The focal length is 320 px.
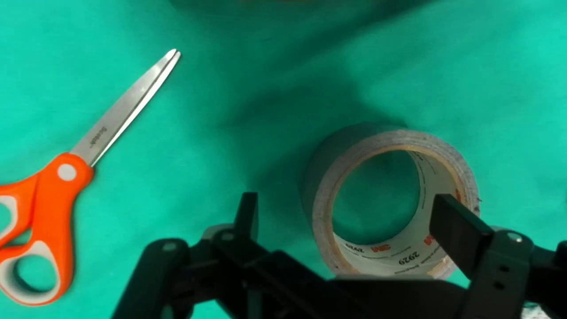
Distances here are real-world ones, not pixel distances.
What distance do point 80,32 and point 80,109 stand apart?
4.3cm

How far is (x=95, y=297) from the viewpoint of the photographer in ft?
0.729

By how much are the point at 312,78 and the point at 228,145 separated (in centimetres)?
6.6

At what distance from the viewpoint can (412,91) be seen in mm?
201

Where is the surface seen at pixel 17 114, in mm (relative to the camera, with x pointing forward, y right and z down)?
(190, -156, -27)

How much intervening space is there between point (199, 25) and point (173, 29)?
0.57 inches

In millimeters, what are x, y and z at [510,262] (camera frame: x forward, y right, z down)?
(94, 65, 29)

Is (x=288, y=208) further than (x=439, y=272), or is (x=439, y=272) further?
(x=288, y=208)

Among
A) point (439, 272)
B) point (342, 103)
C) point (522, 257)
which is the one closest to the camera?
point (522, 257)

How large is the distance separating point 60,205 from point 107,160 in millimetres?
39

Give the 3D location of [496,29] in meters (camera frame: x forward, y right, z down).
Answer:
(0.197, 0.129, -0.080)

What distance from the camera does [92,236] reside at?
0.213 metres

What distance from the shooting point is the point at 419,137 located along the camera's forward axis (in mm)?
153

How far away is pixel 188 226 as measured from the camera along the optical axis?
0.215 metres

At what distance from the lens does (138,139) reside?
0.199 meters

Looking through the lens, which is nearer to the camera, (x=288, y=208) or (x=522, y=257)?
(x=522, y=257)

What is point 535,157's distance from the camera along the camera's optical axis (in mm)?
223

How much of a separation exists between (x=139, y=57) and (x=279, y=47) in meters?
0.081

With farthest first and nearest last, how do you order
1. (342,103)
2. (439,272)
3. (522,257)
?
(342,103)
(439,272)
(522,257)

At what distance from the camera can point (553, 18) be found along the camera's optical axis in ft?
0.650

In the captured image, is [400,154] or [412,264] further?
[400,154]

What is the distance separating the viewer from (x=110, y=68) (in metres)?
0.187

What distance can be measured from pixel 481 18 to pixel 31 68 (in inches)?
10.38
